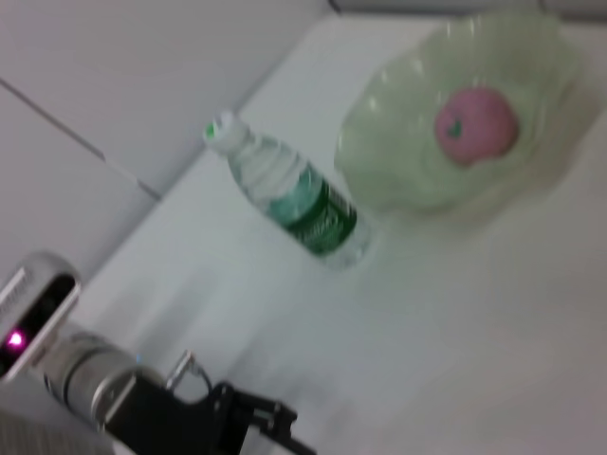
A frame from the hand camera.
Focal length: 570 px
The width across the bottle works out to 2 inches.
The straight-line distance between the fruit plate @ (393, 163) and the bottle @ (277, 179) is 6 inches.
